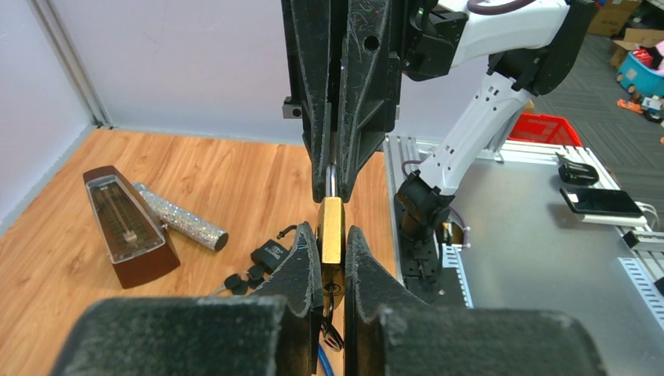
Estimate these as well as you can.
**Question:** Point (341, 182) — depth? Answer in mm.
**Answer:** The range from the camera to point (341, 182) is 157 millimeters.

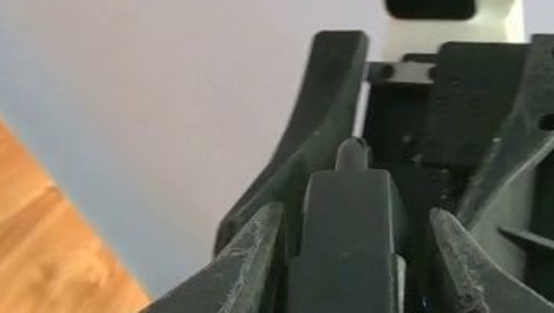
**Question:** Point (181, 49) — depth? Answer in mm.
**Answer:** The range from the camera to point (181, 49) is 757 millimeters.

